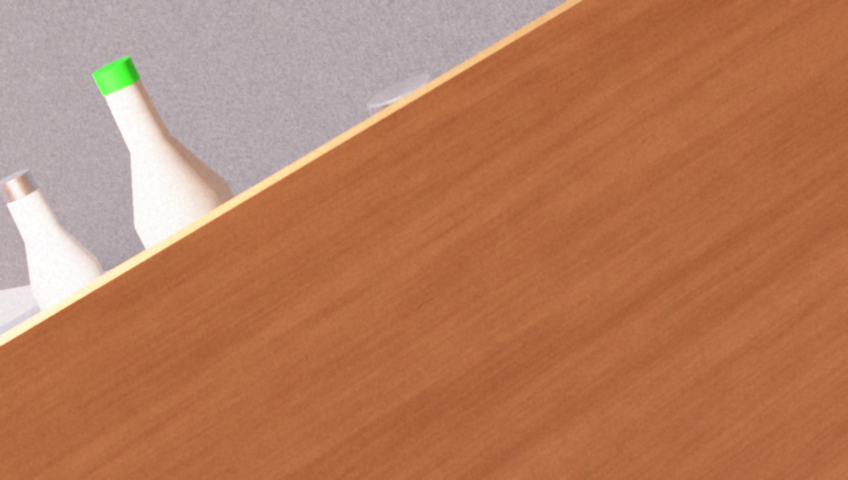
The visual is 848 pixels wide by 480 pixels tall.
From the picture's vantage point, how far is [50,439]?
1086 millimetres

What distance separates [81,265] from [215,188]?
234 mm

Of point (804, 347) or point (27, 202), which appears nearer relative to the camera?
point (804, 347)

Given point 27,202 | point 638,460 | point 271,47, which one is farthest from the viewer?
point 271,47

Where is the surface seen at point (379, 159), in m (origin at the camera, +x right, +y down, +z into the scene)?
(-0.025, -0.046, 1.178)

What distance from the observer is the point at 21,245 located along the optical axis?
6539 millimetres

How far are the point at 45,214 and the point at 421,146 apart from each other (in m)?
0.59

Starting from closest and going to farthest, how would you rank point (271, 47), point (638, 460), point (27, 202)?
point (638, 460) → point (27, 202) → point (271, 47)

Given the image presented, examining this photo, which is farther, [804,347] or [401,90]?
[401,90]

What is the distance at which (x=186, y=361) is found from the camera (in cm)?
112.3

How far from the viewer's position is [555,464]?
1242mm

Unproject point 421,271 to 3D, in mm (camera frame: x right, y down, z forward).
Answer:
(-1, 18, 1193)

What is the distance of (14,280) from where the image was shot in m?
6.66

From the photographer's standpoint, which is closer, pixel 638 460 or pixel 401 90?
pixel 638 460

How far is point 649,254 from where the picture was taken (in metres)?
1.27

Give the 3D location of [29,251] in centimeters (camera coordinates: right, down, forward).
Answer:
(-32.4, 0.9, 169.4)

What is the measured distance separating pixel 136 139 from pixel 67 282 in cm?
23.1

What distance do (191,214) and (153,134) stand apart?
0.213ft

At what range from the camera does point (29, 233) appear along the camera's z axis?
1688 mm

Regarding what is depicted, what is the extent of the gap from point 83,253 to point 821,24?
66.9 cm

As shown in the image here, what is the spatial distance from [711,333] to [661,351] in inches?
1.56

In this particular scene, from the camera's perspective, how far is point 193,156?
4.967ft

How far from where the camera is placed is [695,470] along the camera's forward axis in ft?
4.24
